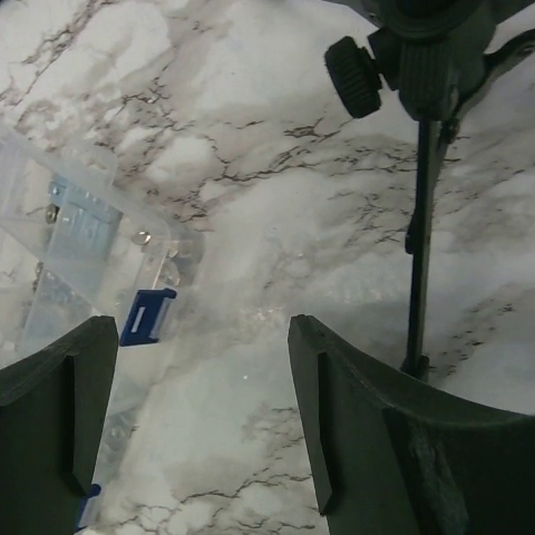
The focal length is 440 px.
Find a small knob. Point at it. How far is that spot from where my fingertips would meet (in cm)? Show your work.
Where the fingertips would meet: at (202, 327), depth ≈ 14.9 cm
Small knob: at (349, 64), depth ≈ 11.5 cm
Forward = object depth − fingertip depth = 11.5 − 14.9 = -3.4 cm
Right of the fingertips ≈ 4.0 cm
Down from the fingertips ≈ -7.4 cm
Total distance = √(forward² + right² + down²) = √((-3.4)² + 4.0² + (-7.4)²) = 9.1 cm
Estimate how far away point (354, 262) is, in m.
0.175
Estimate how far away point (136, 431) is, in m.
0.244
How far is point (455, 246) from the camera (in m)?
0.155
